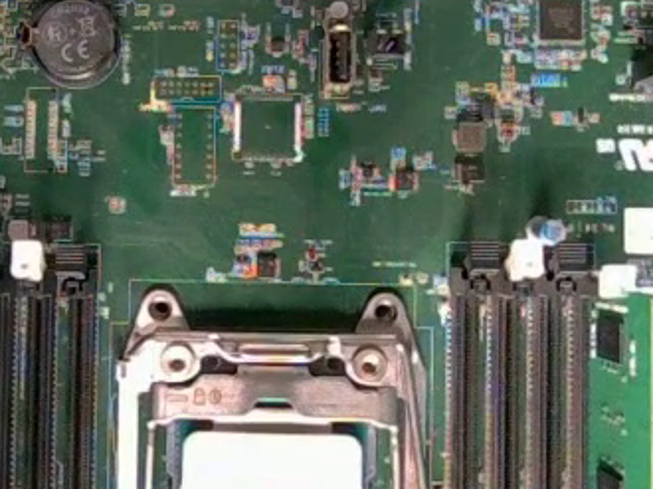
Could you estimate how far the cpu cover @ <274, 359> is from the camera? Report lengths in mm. The cpu cover @ <274, 359> sits about 191 mm away.
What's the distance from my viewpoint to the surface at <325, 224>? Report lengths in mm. Estimated at 197 mm.
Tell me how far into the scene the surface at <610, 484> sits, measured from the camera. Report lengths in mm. 187 mm, roughly.
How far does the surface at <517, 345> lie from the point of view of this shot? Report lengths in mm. It's 198 mm away.
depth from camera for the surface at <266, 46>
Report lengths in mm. Roughly 196 mm.
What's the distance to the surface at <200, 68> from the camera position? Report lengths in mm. It's roughly 194 mm from the lens.
